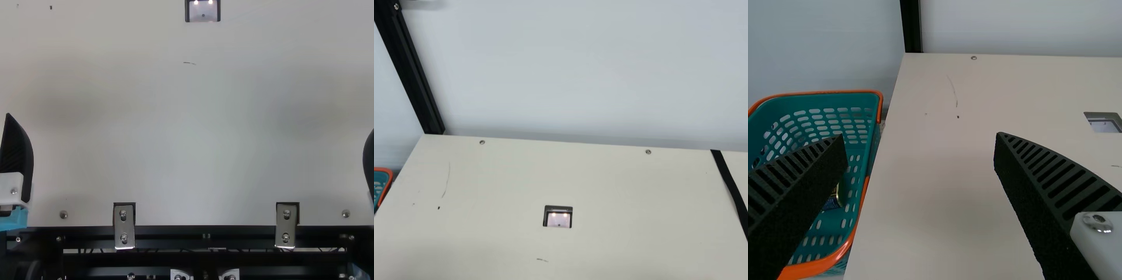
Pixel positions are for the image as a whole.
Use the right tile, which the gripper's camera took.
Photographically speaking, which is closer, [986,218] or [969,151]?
[986,218]

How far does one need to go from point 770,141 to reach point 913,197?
0.388 m

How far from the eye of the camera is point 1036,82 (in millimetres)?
475

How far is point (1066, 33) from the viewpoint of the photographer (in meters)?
0.545

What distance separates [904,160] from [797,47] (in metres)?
0.480

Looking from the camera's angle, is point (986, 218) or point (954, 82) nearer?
point (986, 218)

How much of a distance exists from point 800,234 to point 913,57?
19.84 inches

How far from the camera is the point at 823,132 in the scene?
1.955 ft

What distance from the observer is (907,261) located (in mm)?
257

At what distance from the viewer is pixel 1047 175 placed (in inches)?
3.50

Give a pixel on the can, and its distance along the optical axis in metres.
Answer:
[834,200], 0.505 metres

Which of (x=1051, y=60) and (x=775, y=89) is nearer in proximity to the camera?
(x=1051, y=60)

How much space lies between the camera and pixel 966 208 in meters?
0.298

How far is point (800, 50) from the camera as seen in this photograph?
59.7 centimetres

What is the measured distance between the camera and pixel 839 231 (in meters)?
0.490

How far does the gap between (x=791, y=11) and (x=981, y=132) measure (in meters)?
0.522

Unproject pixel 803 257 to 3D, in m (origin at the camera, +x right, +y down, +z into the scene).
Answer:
(-0.267, 0.247, 0.459)

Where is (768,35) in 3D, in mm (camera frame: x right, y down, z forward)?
(-421, -254, 570)
